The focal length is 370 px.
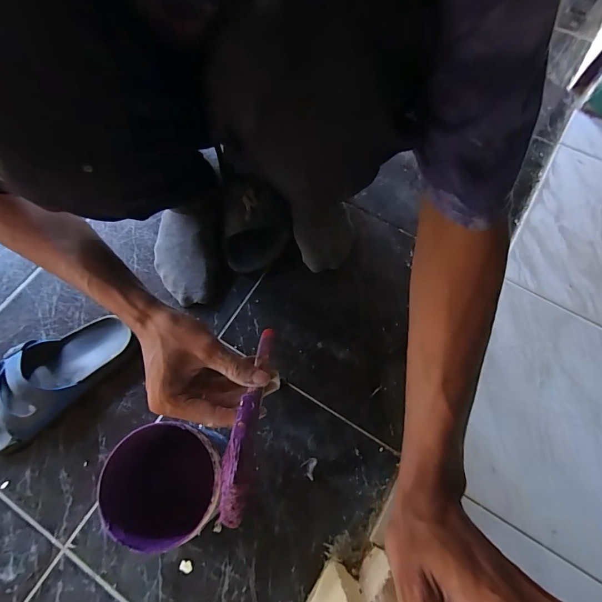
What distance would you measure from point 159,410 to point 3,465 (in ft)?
1.073

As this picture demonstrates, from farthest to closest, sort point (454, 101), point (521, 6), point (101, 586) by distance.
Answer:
point (101, 586) > point (454, 101) > point (521, 6)

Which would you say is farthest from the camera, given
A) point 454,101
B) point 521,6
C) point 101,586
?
point 101,586

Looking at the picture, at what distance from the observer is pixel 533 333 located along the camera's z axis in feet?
1.676

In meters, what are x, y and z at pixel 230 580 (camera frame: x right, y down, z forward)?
(-0.081, 0.322, 0.420)

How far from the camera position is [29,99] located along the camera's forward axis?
18.7 centimetres

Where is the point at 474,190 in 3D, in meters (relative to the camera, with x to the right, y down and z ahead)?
(0.123, -0.078, 0.259)

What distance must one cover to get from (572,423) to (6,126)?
0.627 metres

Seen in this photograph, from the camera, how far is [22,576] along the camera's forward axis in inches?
16.62

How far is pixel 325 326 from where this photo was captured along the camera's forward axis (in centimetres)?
53.3

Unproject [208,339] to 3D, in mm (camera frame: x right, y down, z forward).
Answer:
(-79, 32, 311)

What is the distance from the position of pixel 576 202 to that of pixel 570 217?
0.106ft

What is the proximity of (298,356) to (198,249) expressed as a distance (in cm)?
21.4

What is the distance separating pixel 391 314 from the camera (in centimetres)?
53.4

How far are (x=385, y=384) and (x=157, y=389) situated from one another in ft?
1.020

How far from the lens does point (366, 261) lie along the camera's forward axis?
560 mm

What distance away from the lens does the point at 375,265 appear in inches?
21.95

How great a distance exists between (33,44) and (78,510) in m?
0.487

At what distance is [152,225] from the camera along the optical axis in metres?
0.591

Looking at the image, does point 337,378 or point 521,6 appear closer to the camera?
point 521,6

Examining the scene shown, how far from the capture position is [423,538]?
0.230 metres

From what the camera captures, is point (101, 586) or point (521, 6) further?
point (101, 586)

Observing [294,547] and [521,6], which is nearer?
[521,6]
